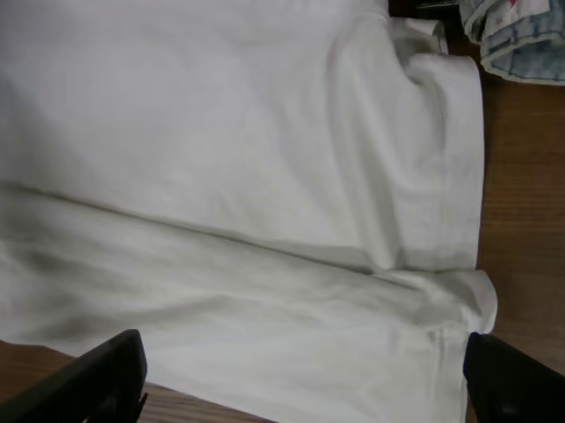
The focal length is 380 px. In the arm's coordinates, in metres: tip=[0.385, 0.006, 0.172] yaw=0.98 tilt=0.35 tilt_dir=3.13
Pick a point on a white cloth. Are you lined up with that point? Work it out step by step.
White cloth: pixel (200, 122)
Going straight down, the gripper lands at: (364, 225)
Error right in the picture ≈ -0.126 m
Error up in the picture ≈ 0.073 m
Picture right, in the arm's axes = (cos(yaw), sin(yaw)) = (cos(0.98), sin(0.98)) = (0.557, 0.830)
Picture up, in the arm's axes = (-sin(yaw), cos(yaw)) = (-0.830, 0.557)
Move = error right × picture right + error up × picture up = -0.126 × (0.557, 0.830) + 0.073 × (-0.830, 0.557) = (-0.131, -0.064) m
Goal = tip + move = (0.385, 0.006) + (-0.131, -0.064) = (0.254, -0.058) m
Length of the move = √((-0.131)² + (-0.064)²) = 0.146 m
Lined up (within 0.02 m)? 0.146 ≥ 0.02, so no
